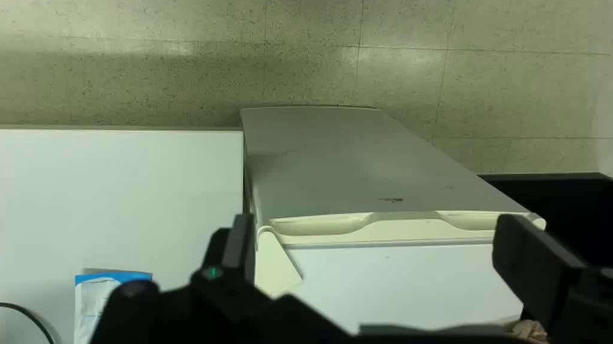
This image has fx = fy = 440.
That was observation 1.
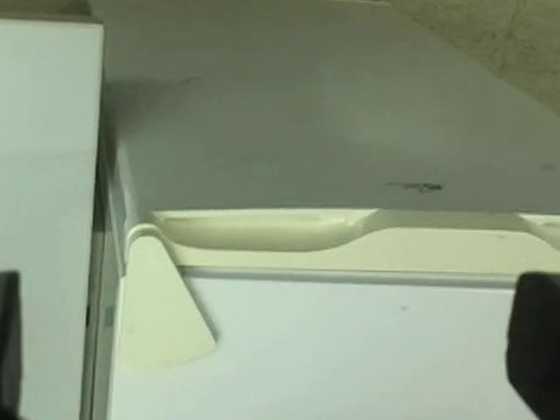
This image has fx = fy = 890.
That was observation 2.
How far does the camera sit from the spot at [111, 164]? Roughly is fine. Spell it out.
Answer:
seventy-seven centimetres
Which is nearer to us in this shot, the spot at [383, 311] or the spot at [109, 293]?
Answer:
the spot at [383, 311]
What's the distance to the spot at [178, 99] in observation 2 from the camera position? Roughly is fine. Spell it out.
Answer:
eighty-nine centimetres
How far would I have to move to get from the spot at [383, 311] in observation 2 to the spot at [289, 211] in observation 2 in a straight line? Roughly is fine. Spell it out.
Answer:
ten centimetres
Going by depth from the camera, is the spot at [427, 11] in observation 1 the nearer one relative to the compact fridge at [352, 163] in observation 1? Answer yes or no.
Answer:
no
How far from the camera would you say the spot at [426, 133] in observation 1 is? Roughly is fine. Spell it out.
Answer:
one hundred fifty-five centimetres
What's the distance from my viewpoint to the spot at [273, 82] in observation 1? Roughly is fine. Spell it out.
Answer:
one hundred forty-four centimetres
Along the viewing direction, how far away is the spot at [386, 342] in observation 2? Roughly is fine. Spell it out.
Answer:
seventy centimetres
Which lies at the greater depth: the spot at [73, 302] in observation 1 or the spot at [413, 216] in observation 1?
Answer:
the spot at [73, 302] in observation 1
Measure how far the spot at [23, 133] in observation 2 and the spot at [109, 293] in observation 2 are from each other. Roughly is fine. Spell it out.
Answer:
seventeen centimetres
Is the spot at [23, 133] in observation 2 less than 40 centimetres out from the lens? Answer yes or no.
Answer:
no
